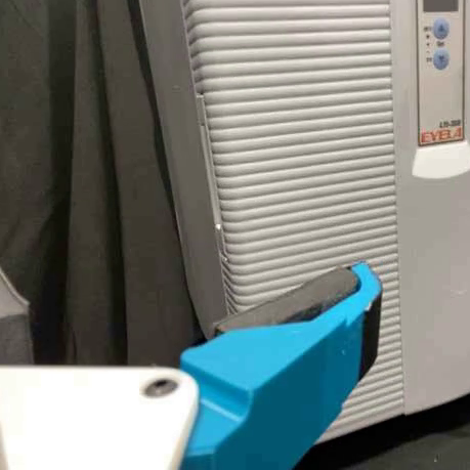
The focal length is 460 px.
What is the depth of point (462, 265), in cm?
33.0
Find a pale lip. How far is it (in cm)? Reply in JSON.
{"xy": [446, 162], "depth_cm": 30.8}
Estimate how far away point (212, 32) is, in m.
0.241
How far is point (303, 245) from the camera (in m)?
0.285
